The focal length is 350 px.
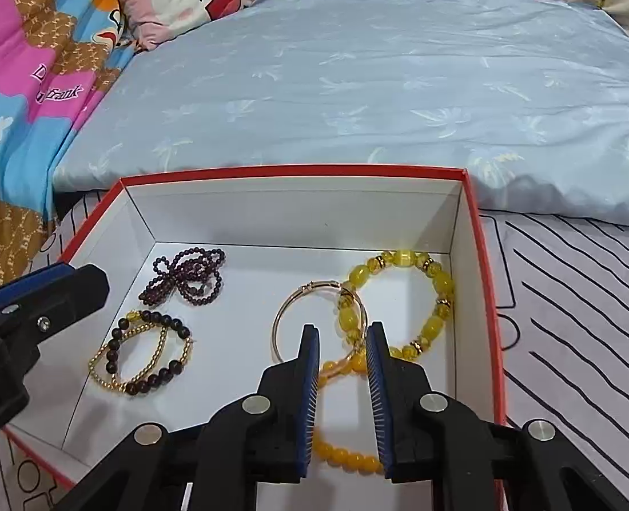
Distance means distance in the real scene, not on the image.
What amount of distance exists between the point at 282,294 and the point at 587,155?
0.258 meters

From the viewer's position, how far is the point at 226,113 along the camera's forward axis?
0.317 meters

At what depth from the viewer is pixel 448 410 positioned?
0.072 metres

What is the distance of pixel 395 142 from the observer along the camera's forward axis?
0.244 metres

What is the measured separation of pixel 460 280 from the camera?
0.178 metres

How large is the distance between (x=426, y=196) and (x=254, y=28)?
558 millimetres

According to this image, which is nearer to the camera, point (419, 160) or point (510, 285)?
point (510, 285)

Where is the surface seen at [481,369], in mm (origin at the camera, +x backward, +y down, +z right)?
(-117, 43, 62)

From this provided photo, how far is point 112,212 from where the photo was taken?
216 millimetres

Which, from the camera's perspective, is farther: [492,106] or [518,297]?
[492,106]

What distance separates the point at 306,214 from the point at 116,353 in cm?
15.1

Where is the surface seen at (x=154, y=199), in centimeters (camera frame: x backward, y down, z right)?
(-22.8, -3.8, -11.3)

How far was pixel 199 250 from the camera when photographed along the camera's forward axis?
0.739ft

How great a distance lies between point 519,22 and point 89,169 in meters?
0.733

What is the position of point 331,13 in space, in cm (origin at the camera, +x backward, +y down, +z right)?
(-57.4, -47.0, 2.5)

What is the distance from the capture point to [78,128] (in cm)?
37.5

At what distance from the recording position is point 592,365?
0.143m

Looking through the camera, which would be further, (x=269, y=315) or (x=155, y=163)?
(x=155, y=163)

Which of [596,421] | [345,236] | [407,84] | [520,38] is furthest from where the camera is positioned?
[520,38]

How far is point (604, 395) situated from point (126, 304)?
30.5cm

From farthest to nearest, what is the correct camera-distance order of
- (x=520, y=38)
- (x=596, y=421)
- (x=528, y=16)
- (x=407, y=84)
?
(x=528, y=16) > (x=520, y=38) > (x=407, y=84) > (x=596, y=421)

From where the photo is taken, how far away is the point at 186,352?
0.631 ft

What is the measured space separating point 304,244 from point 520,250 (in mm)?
143
